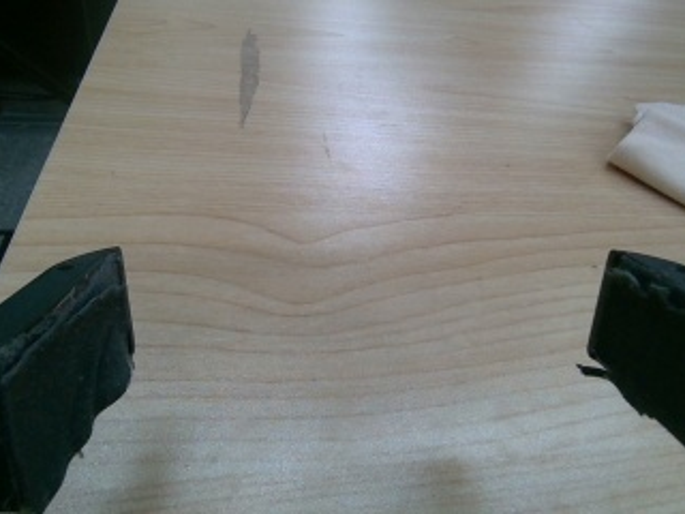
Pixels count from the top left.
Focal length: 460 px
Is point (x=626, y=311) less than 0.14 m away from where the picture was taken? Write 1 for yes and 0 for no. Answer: 1
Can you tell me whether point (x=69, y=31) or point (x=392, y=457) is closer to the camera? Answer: point (x=392, y=457)
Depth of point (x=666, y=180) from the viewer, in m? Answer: 0.199 m
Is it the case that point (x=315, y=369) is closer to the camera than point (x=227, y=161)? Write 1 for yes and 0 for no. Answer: 1
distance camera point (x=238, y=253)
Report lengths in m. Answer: 0.145 m
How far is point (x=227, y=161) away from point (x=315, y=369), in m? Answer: 0.091 m
